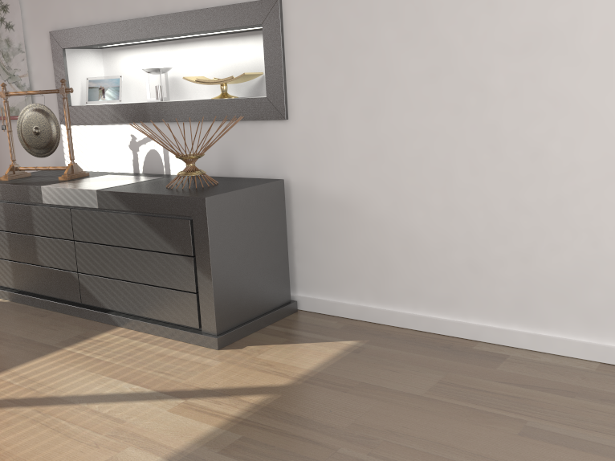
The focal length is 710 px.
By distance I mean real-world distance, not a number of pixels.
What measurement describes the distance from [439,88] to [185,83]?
1587mm

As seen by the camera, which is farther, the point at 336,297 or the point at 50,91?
the point at 50,91

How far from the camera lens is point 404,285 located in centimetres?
293

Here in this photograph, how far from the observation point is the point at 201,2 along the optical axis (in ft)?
10.7

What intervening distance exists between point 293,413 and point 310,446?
0.72ft

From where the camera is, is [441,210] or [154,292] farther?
[154,292]

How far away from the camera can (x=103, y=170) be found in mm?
3886

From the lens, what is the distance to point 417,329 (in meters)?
2.91

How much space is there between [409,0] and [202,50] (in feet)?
4.37

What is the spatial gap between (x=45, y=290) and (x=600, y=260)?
2493 mm

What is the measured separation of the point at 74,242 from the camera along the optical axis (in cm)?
324

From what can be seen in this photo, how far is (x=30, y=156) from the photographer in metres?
4.25

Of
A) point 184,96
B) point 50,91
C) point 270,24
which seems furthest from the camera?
point 184,96

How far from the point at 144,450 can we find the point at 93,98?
2443 millimetres

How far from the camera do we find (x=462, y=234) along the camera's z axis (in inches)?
108

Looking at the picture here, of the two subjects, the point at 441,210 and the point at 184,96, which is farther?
the point at 184,96

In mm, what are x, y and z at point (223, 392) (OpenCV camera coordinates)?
(-285, 549, 2412)

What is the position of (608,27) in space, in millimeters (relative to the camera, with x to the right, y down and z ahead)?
(965, -650, 2307)

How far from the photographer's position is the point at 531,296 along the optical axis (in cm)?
263

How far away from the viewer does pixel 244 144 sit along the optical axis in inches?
129

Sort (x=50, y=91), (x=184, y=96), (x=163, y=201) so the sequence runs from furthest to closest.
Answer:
(x=184, y=96)
(x=50, y=91)
(x=163, y=201)

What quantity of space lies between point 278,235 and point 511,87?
115 cm

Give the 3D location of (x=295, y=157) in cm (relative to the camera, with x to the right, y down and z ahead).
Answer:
(-5, -32, 312)
